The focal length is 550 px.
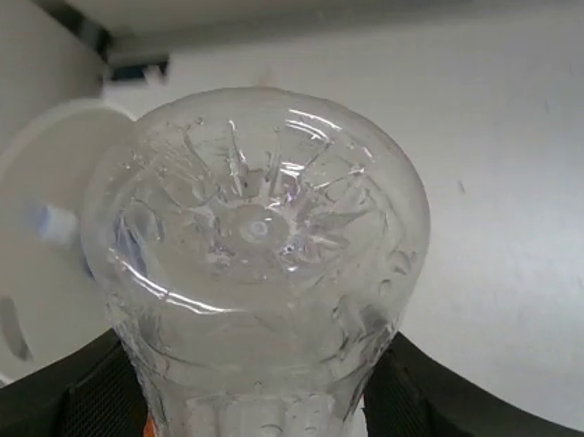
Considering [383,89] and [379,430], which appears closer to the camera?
[379,430]

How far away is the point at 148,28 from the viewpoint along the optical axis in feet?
2.446

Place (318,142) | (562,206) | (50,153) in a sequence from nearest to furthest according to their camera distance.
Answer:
(318,142), (50,153), (562,206)

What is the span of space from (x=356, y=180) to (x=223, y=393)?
2.42 inches

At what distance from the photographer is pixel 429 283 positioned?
18.93 inches

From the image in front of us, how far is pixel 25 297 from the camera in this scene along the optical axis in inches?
16.24

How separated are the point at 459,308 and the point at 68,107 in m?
0.349

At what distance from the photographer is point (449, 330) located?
45.9 centimetres

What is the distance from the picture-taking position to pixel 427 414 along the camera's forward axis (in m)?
0.079

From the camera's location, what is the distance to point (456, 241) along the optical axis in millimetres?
481

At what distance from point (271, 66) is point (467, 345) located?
0.386m

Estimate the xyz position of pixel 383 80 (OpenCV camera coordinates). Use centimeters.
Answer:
(9.3, -14.0, 56.8)

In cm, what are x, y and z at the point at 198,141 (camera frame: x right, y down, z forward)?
(-2.5, -2.0, 14.5)

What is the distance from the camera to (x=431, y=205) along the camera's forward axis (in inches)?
19.80

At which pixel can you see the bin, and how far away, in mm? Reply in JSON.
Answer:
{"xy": [9, 269], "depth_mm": 409}

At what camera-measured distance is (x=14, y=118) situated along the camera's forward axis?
72.8 cm

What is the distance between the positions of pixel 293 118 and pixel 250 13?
572 millimetres

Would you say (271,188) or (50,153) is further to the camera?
(50,153)
